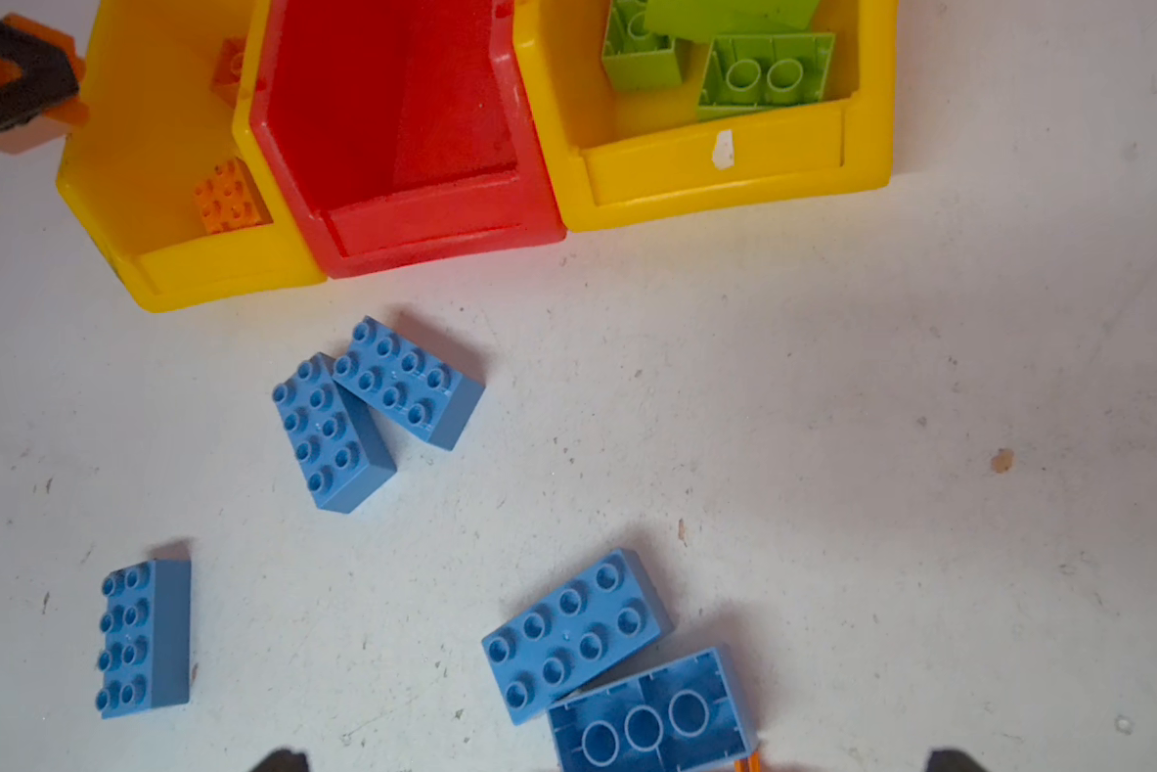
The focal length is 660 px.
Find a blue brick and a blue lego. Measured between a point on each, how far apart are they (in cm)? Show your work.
Blue brick: at (660, 726), depth: about 21.6 cm
Blue lego: at (146, 592), depth: about 30.7 cm
Difference in the image plane: about 23.5 cm
Depth difference = 30.7 - 21.6 = 9.1 cm
Straight-line distance = sqrt(difference in the image plane^2 + depth difference^2) = sqrt(23.5^2 + 9.1^2) = 25.2 cm
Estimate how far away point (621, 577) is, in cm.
23.1
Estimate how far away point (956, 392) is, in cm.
23.1
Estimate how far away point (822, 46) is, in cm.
25.3
